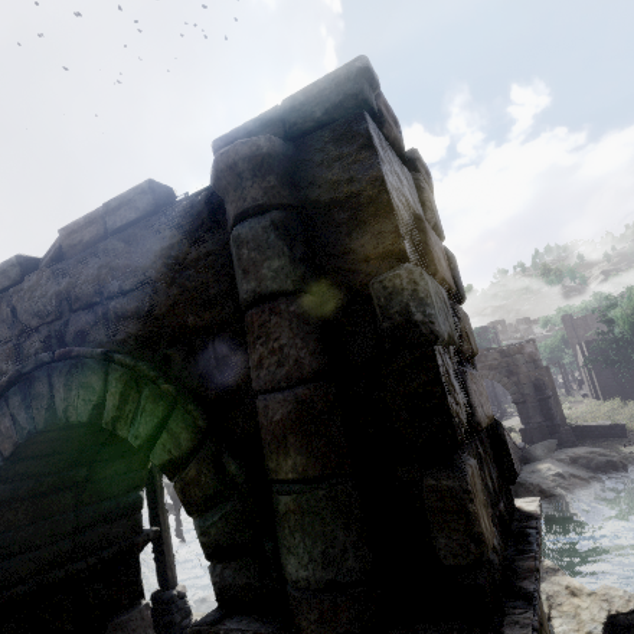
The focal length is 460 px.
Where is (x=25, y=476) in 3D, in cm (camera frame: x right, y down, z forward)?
(-348, 188, 517)

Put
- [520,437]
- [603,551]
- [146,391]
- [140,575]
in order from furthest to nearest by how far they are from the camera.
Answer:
1. [520,437]
2. [603,551]
3. [140,575]
4. [146,391]

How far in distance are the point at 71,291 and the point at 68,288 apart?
2.4 inches

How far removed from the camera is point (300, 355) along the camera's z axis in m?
3.13

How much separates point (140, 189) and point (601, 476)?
26.4m

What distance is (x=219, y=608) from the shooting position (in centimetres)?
353

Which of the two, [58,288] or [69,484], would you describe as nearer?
[58,288]

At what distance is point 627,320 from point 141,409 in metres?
37.5

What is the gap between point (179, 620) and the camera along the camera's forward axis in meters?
8.87

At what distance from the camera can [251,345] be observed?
332 centimetres

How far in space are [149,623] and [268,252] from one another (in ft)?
21.9

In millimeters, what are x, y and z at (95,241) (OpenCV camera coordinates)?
(-2222, -764, 4452)

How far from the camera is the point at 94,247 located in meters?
4.51

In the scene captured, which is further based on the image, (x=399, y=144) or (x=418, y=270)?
(x=399, y=144)

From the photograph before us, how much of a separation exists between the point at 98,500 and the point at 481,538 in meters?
5.65

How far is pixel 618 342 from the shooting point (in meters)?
36.5

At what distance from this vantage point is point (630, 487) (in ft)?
73.0

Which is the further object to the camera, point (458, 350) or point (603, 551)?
point (603, 551)

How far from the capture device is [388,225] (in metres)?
3.19

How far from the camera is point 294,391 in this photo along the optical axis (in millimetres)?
3061

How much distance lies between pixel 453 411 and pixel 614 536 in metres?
20.6

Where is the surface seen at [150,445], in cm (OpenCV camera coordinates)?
(-146, 112, 390)

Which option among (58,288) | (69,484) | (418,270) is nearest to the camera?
(418,270)
